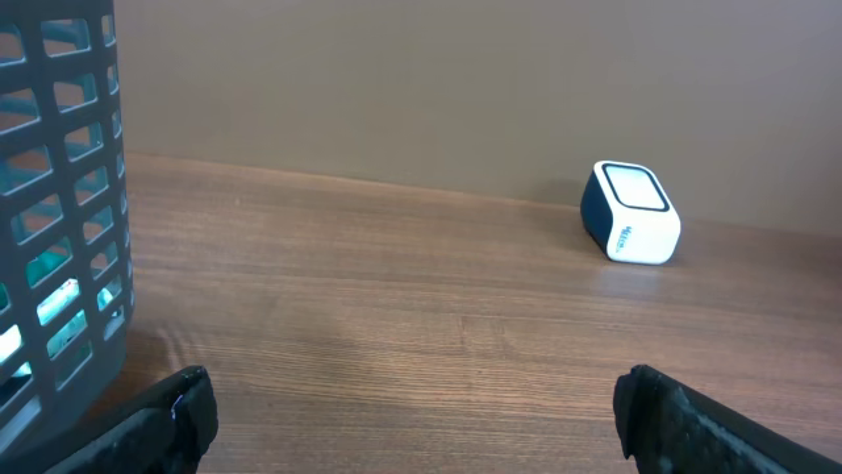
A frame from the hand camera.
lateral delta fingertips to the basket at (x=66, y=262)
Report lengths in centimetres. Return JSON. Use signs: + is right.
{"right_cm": -18.7}
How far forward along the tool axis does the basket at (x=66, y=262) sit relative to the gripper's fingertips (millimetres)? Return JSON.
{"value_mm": 123}
